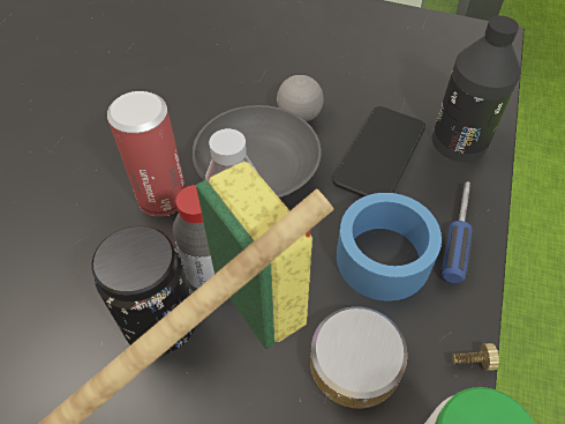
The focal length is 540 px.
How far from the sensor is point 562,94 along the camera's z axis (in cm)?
199.8

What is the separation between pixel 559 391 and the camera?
52.49 inches

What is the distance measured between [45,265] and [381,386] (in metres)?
0.352

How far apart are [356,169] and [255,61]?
23.4 cm

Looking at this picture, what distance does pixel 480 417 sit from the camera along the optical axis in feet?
1.082

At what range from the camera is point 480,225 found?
588mm

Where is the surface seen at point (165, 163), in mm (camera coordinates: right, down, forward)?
(-112, -47, 534)

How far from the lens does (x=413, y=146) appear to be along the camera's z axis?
2.125ft

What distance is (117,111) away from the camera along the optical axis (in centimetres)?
50.0

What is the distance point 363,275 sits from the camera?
0.512 meters

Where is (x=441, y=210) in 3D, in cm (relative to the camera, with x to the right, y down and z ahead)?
(17.8, -0.1, 60.0)

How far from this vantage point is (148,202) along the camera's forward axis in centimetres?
57.3

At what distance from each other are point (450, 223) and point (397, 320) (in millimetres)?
137

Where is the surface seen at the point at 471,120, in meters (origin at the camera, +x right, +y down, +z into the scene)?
(0.208, -0.101, 0.591)

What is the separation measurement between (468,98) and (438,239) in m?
0.164

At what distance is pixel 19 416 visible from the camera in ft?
1.549

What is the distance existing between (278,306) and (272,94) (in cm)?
49.1
